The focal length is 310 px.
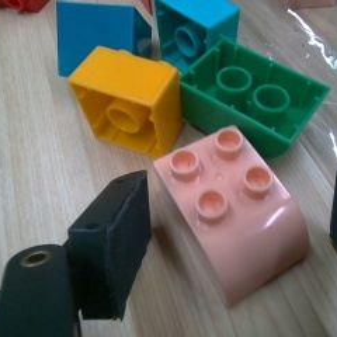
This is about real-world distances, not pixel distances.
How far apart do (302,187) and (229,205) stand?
0.039 meters

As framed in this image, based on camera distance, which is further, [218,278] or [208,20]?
[208,20]

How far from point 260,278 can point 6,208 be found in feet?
0.300

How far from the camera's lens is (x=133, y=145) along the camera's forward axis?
0.124 meters

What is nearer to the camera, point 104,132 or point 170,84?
point 170,84

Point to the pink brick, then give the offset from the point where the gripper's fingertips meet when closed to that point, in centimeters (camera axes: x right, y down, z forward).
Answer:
(235, 211), offset (-0.7, 0.6, -2.1)

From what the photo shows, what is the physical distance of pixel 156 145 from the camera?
0.405 ft

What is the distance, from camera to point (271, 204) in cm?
8.7

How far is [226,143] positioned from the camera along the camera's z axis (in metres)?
0.099

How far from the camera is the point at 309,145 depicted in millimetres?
119

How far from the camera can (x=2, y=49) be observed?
166 millimetres

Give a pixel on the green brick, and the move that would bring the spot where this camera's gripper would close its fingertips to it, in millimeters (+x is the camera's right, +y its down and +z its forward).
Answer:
[255, 95], offset (4, -32, -4)

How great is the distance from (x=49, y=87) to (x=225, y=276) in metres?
0.116

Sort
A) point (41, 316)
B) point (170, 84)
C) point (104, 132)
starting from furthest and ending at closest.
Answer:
1. point (104, 132)
2. point (170, 84)
3. point (41, 316)

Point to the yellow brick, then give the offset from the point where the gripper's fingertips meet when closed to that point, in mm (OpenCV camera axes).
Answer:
(126, 100), offset (-40, -30, -2)

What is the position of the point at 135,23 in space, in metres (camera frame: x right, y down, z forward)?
(-0.013, -0.059, 0.127)

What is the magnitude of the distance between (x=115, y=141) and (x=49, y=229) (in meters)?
0.040

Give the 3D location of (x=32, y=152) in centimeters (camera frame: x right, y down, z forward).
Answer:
(-5.3, -0.6, 13.0)

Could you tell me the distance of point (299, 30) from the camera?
0.158 meters

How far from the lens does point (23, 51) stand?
16.4 cm
